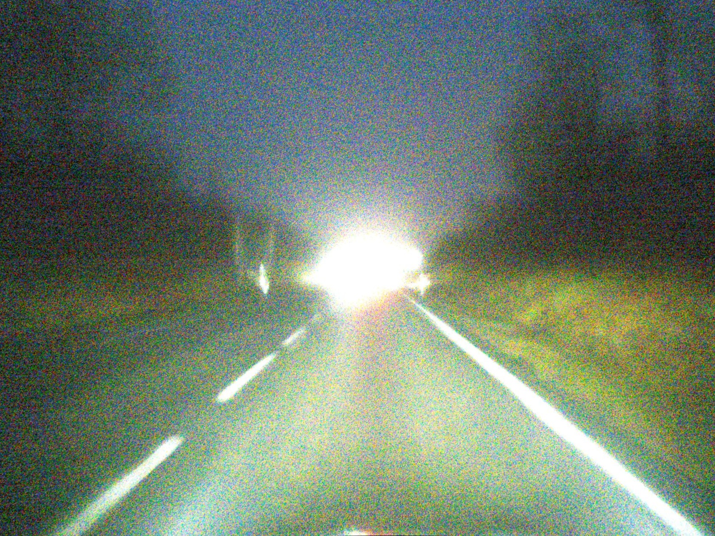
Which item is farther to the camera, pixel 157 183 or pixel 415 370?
pixel 157 183

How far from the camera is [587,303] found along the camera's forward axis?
21.3m

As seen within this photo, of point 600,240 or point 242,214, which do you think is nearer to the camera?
point 600,240

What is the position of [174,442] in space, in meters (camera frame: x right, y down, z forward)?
(-1.58, 1.43, 6.29)

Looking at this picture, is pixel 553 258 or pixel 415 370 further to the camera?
pixel 553 258

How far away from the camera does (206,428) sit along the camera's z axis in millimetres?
6971

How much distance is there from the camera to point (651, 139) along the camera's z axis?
23010 millimetres

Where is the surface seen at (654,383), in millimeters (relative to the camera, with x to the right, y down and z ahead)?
(4639, 1728, 11086)

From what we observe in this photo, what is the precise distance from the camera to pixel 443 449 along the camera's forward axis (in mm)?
6197

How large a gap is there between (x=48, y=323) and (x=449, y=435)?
14.4 meters

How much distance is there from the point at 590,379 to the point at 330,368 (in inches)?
149

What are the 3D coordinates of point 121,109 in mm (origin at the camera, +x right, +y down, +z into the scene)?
(-12494, -8035, 38800)

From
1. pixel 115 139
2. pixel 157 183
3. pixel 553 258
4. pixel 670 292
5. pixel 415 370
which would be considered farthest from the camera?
pixel 157 183

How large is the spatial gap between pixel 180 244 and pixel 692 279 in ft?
104

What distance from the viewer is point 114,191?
31449 millimetres

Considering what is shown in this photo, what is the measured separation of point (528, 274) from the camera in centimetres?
3548

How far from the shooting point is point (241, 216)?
52.1 m

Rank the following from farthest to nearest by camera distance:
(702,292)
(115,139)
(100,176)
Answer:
(115,139) > (100,176) > (702,292)

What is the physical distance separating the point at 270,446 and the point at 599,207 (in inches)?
945

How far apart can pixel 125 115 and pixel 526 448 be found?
112 ft

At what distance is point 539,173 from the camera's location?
31.3 metres

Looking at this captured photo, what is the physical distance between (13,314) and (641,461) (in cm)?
1596

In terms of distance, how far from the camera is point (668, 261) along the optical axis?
771 inches
